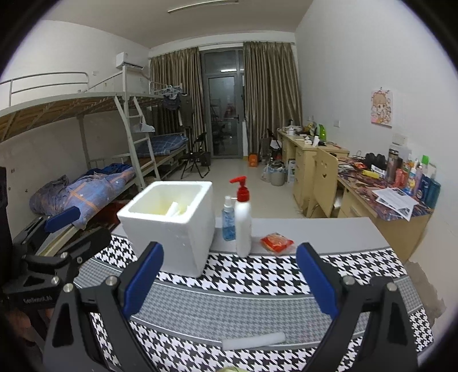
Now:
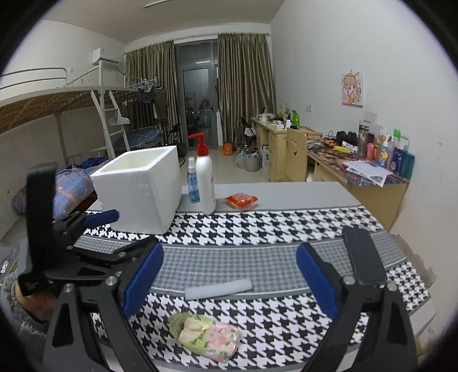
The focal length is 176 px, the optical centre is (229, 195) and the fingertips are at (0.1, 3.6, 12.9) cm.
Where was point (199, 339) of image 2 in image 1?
out of view
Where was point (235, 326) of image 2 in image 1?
out of view
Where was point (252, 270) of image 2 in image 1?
[286, 322]
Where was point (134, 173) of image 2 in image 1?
[170, 224]
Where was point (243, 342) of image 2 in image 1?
out of view
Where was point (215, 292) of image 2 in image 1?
[250, 343]
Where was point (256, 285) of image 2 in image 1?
[288, 337]
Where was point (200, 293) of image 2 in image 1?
[236, 345]
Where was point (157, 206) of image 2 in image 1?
[193, 254]
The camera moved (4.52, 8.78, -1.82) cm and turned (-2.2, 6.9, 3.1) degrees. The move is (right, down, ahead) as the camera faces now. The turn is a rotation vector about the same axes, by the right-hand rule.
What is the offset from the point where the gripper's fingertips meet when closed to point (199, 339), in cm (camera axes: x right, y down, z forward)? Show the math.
Same point in image 1: out of view, so can't triangulate
Estimated depth ≈ 16.1 cm
Right of the camera ≈ -3.7 cm
Down from the camera ≈ 18.0 cm
From the fingertips = (right, down, depth) − fingertips = (-3.7, 18.0, 16.1) − (0.1, 3.6, 12.9) = (-3.8, 14.4, 3.2) cm
If I closed now, would that point be between the fingertips? no
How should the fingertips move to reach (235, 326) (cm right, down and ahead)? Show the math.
Same point in image 1: out of view, so can't triangulate
Estimated depth ≈ 19.6 cm
Right of the camera ≈ 0.8 cm
Down from the camera ≈ 18.5 cm
From the fingertips = (right, down, depth) − fingertips = (0.8, 18.5, 19.6) − (0.1, 3.6, 12.9) = (0.7, 14.9, 6.7) cm
If I closed now, would that point be between the fingertips? no
